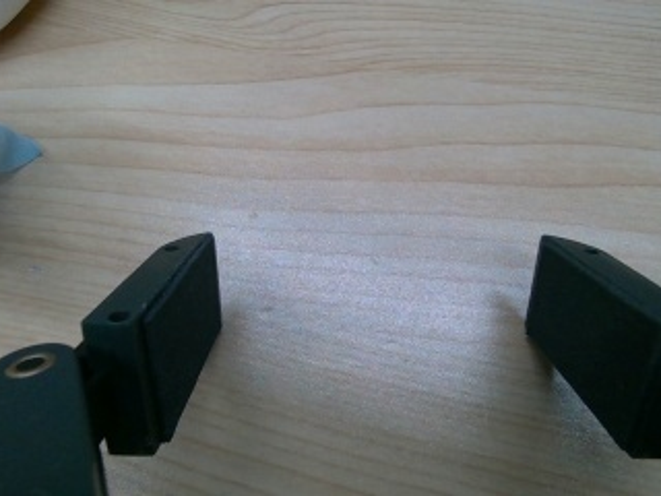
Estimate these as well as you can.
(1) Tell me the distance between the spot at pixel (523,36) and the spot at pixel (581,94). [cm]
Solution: Roughly 3.1cm.
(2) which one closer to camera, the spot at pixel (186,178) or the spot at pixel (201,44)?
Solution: The spot at pixel (186,178).
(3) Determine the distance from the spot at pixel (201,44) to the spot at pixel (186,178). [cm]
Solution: Roughly 5.6cm.
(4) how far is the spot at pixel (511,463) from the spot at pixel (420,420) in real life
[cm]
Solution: Roughly 1.9cm.
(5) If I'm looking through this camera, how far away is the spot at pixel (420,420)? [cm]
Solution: Roughly 9.3cm.
